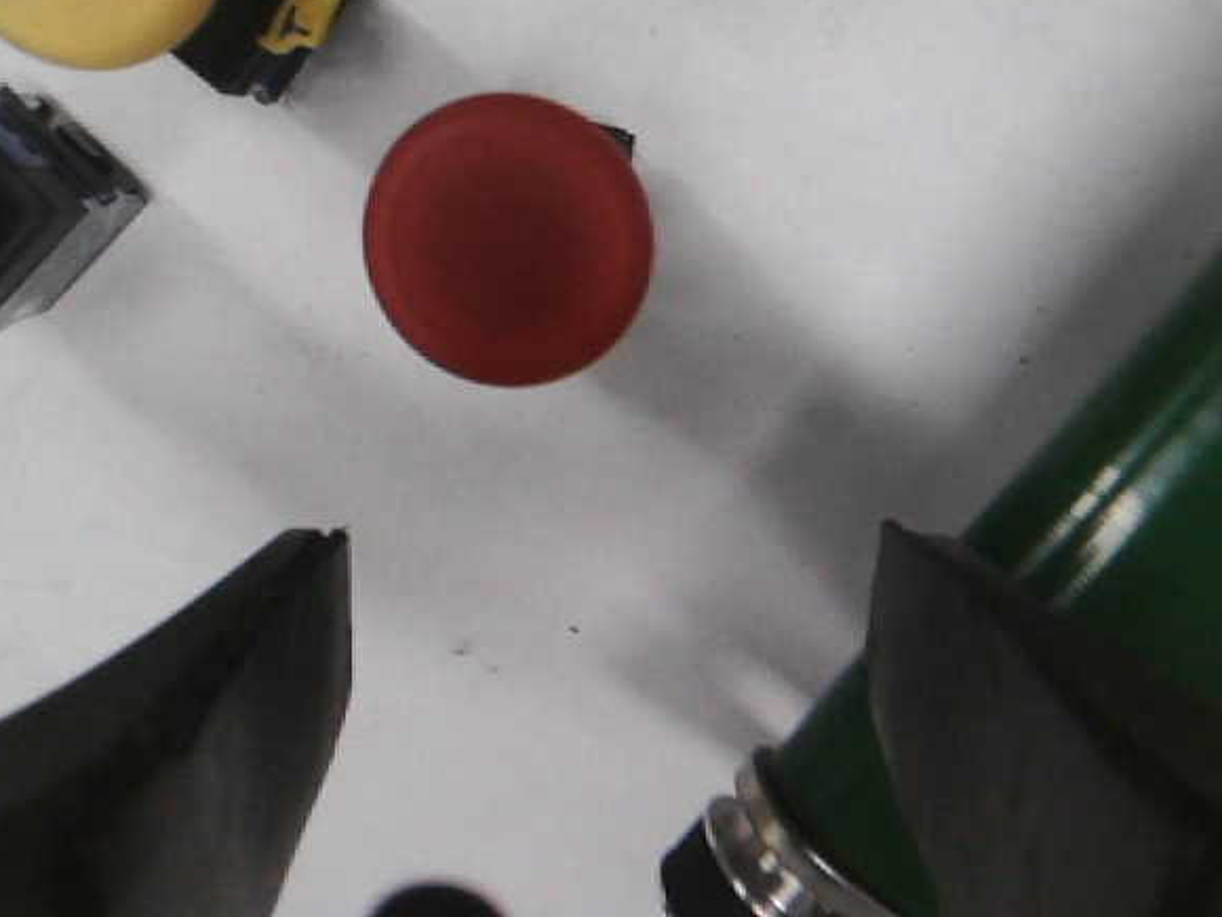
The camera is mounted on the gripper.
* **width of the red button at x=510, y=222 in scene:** 0.038 metres
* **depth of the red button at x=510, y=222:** 0.134 metres
